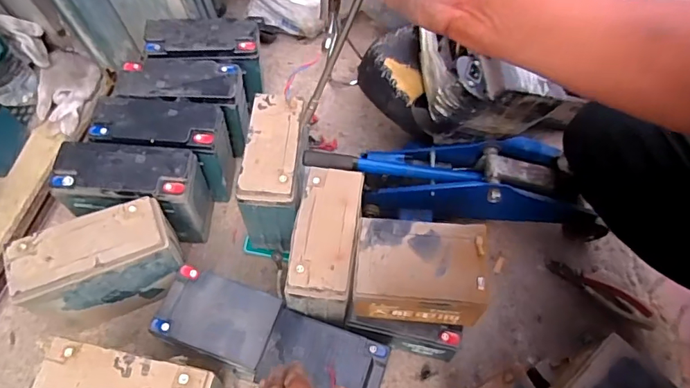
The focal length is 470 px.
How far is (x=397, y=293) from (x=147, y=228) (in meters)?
0.317

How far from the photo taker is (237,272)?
2.444ft

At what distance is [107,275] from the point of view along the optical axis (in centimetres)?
57.9

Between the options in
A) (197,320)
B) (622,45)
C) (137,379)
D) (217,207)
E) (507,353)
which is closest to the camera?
(622,45)

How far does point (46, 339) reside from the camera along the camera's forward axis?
2.224 feet

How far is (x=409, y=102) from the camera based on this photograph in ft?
2.444

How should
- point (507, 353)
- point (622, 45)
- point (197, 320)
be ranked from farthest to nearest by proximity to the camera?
point (507, 353) > point (197, 320) > point (622, 45)

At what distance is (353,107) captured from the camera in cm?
92.0

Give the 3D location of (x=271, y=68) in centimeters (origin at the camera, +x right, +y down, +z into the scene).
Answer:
(-14.9, -25.6, 95.9)

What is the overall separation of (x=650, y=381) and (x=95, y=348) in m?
0.576

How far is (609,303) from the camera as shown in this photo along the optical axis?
693mm

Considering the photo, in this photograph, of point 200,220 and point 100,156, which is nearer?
point 100,156

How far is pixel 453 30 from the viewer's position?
1.247ft

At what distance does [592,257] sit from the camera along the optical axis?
742 mm

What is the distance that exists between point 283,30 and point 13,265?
2.233 ft

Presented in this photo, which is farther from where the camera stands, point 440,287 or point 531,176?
point 531,176

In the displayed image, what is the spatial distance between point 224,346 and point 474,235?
33.8 cm

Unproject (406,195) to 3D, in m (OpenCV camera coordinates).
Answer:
(0.092, 0.003, 0.707)

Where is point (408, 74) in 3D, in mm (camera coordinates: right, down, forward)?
(102, -192, 757)

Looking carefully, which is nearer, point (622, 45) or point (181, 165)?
point (622, 45)

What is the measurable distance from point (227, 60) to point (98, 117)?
0.207 m

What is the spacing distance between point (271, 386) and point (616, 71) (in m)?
0.421

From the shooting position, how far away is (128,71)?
0.712 meters
